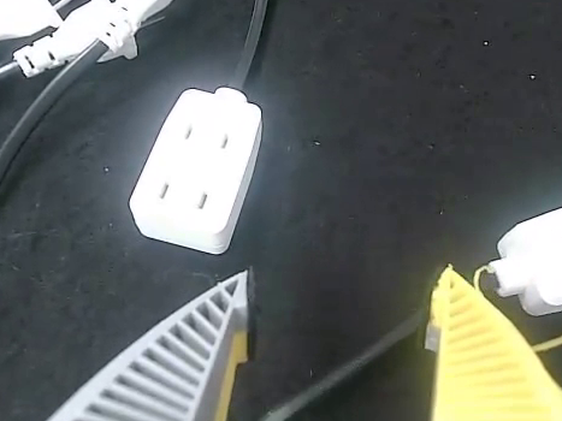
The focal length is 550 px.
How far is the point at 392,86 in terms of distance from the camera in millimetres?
206

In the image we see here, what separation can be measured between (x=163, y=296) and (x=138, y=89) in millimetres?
77

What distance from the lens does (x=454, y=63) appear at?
21.2 cm

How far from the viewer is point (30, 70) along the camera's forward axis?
18.8 cm

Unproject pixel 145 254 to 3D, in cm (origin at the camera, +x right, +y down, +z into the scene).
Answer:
(-4.3, 1.4, 17.5)

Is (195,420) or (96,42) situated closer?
(195,420)

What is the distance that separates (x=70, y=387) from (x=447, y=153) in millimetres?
144

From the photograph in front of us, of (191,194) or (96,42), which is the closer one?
(191,194)

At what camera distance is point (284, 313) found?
170mm

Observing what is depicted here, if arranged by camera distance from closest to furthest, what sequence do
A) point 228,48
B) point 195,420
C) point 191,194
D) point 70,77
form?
1. point 195,420
2. point 191,194
3. point 70,77
4. point 228,48

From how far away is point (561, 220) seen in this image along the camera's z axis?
0.17m

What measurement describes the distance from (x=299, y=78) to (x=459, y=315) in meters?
0.12

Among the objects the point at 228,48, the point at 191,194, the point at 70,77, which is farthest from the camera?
the point at 228,48

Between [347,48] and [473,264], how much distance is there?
0.10 m

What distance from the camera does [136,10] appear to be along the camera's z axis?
0.19 metres

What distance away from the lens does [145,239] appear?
0.18 metres

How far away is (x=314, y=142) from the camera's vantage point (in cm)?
19.5

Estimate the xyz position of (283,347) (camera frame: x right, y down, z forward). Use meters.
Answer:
(0.001, 0.041, 0.166)

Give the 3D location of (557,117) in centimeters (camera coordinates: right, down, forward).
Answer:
(10.5, -3.5, 20.4)

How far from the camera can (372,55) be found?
21.1cm

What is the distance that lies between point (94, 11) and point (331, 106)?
8.8 cm

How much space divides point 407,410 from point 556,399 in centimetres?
7.7

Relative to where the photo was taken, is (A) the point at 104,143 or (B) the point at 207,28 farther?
(B) the point at 207,28
